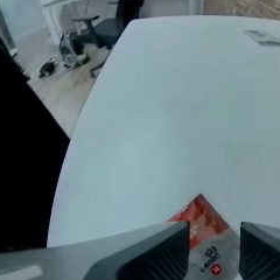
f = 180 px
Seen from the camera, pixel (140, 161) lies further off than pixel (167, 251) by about 9.7 cm.
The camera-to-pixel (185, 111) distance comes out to 21.1 cm.
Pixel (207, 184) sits 14.6 cm from the camera.
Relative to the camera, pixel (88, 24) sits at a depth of 125.7 cm.
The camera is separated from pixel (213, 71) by 25.3 cm.
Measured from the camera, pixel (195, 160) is 16.5 cm away.
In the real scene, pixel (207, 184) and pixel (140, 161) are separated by 7.2 cm, point to point.
